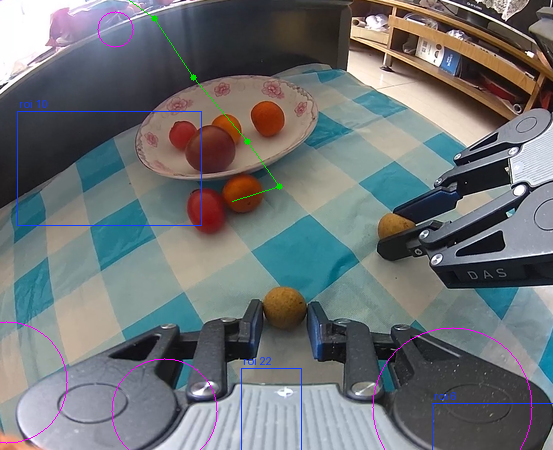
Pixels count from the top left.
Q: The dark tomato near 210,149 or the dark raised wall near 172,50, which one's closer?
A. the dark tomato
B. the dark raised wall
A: A
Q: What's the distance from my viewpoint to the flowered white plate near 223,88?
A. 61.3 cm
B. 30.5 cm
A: B
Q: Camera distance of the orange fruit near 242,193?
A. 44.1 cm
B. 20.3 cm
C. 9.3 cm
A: B
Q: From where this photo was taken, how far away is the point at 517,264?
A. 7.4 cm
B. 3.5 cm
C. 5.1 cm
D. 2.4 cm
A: A
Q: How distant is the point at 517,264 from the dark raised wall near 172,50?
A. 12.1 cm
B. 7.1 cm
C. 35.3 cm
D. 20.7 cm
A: C
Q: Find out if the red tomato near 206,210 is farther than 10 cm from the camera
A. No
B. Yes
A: B
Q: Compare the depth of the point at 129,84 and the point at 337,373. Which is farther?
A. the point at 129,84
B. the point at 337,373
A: A
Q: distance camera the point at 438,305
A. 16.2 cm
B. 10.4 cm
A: A
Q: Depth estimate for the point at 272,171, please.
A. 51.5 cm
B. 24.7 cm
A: B
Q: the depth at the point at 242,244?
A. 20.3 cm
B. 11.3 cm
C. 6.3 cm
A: A
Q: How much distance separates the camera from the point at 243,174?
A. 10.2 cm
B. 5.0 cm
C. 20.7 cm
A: C
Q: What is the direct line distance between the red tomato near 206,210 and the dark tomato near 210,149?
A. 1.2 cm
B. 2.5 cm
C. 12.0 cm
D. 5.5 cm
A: D
